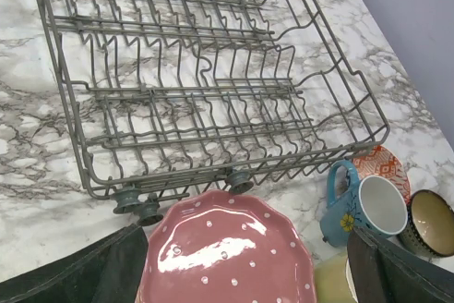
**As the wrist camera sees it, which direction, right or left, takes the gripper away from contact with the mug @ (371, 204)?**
left

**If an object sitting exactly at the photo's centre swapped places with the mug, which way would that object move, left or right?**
right

